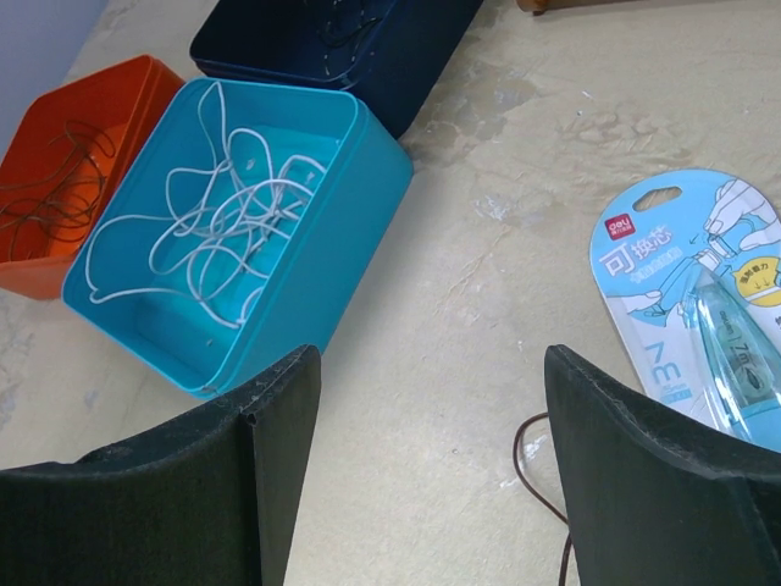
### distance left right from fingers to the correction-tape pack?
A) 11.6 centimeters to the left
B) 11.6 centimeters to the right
B) 11.6 centimeters to the right

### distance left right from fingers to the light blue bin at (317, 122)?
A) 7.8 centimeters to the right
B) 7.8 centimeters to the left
B) 7.8 centimeters to the left

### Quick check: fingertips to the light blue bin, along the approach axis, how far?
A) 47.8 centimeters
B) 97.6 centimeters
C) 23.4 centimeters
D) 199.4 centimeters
C) 23.4 centimeters

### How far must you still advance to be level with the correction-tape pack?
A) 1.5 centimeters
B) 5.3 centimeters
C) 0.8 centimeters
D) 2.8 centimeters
D) 2.8 centimeters

